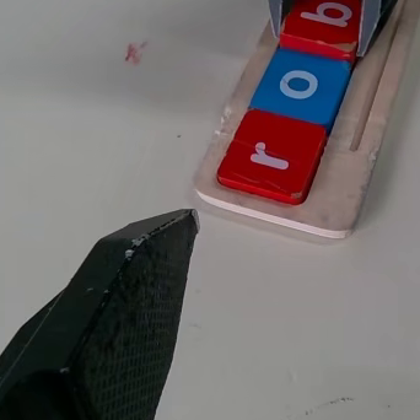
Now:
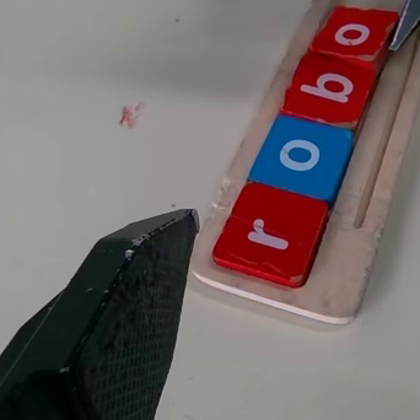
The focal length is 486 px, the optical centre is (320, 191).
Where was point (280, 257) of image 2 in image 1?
[281, 176]
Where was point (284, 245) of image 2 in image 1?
[284, 165]
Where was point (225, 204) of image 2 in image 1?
[227, 131]
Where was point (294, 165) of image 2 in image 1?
[293, 93]
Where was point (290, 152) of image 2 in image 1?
[289, 82]
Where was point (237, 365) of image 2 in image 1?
[242, 275]
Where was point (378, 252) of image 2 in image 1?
[374, 173]
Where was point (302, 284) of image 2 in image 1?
[302, 201]
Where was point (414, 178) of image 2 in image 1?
[408, 106]
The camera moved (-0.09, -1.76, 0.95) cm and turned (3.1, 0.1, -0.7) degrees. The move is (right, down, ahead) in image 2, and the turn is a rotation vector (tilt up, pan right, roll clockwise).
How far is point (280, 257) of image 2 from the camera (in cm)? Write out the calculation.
In image 1: (281, 176)
Lens distortion: small
With the camera's turn undone = (281, 176) rotated by (-3.1, -0.1, 0.7) degrees = (280, 202)
Disparity in y = 202 - 257 = -55 px
Pixels from centre = 202 - 191 = 11 px
Depth = (focal length * move down - pixels from centre * move ahead) / disparity = (486 * (-1.76) - 11 * 0.95) / (-55) = (-855.36 - 10.45) / (-55) = -865.81 / (-55) = 15.7 cm
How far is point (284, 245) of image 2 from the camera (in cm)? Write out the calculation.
In image 1: (284, 165)
Lens distortion: small
With the camera's turn undone = (284, 165) rotated by (-3.1, -0.1, 0.7) degrees = (283, 191)
Disparity in y = 191 - 245 = -54 px
Pixels from centre = 191 - 191 = 0 px
Depth = (focal length * move down - pixels from centre * move ahead) / disparity = (486 * (-1.76) - 0 * 0.95) / (-54) = (-855.36 - 0) / (-54) = -855.36 / (-54) = 15.8 cm
